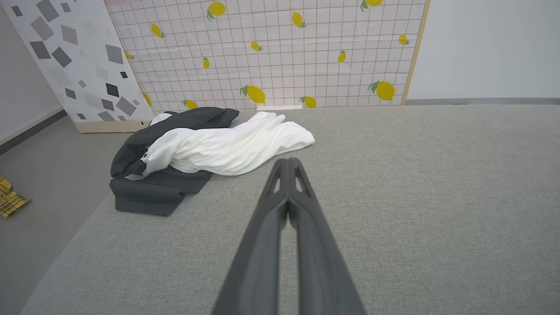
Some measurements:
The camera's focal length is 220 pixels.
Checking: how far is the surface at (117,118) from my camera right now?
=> 112.7 cm
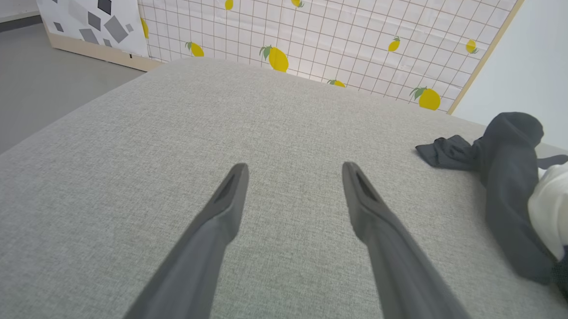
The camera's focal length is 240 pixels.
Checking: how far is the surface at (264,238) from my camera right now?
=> 17.3 cm
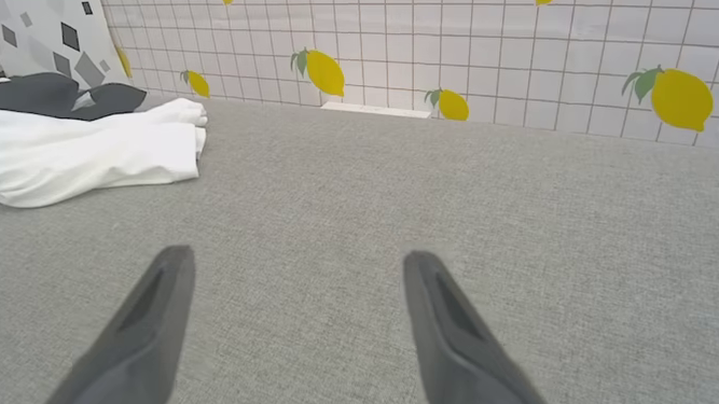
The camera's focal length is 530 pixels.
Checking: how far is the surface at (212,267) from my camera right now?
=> 29.6 cm
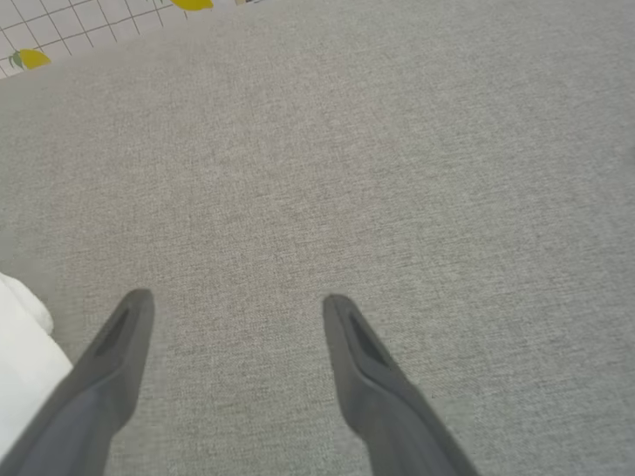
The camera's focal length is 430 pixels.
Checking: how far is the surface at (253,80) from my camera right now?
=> 28.4 cm
